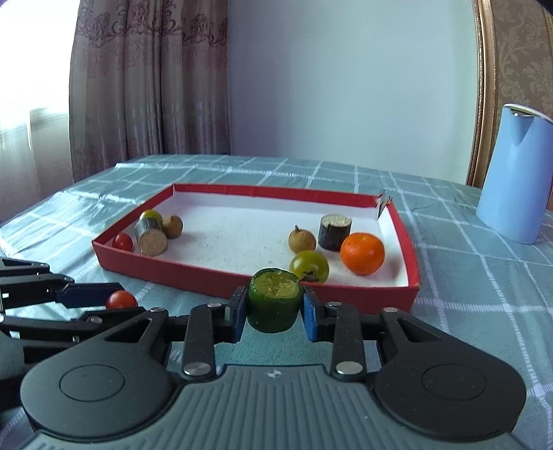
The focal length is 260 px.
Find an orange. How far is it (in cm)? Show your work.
Pixel: (362, 250)
Endpoints: (347, 268), (377, 237)
Size in pixels = sqrt((377 - 347)**2 + (268 - 237)**2) = 43 px
Real size ~ 4.1 cm
Distance = focal length * real size / size in pixels = 260 * 4.1 / 43 = 24.8 cm
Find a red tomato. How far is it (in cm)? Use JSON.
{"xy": [121, 299], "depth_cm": 15.5}
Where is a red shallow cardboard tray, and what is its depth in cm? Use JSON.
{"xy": [237, 228], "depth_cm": 31.4}
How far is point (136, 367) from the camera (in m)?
0.052
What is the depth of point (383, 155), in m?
1.004
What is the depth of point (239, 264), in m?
0.252
